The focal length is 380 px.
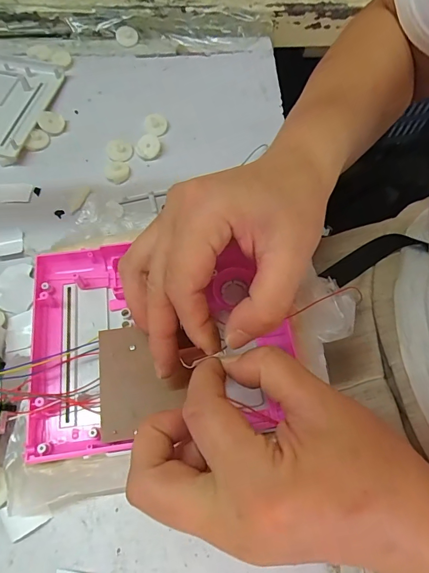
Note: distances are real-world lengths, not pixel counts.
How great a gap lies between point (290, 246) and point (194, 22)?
36.9 centimetres

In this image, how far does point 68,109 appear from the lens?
0.377 metres

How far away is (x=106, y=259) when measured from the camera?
0.891 ft

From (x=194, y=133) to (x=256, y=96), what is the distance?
0.083m

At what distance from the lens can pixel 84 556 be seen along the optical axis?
9.11 inches

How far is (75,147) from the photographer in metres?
0.360

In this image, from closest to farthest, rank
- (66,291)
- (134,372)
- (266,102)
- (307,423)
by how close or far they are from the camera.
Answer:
(307,423)
(134,372)
(66,291)
(266,102)

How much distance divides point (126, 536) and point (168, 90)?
0.388 metres

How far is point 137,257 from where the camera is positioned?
213 millimetres

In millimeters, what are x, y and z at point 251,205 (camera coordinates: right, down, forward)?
(18, -38, 181)

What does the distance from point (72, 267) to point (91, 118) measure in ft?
0.616

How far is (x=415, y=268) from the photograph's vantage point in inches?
14.14

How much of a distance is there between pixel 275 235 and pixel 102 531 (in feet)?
0.680

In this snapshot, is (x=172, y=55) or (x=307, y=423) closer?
(x=307, y=423)

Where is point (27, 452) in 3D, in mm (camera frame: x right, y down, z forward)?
(-106, 94, 218)

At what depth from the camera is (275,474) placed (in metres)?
0.143

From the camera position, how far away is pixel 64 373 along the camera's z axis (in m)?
0.246

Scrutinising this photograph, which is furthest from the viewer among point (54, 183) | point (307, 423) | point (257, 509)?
point (54, 183)

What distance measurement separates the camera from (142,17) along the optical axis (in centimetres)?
42.7

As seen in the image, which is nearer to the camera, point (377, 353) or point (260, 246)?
point (260, 246)

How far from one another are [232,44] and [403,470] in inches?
17.29

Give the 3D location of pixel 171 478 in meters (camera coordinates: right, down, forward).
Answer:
(-0.018, 0.078, 0.156)

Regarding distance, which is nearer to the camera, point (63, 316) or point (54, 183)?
point (63, 316)
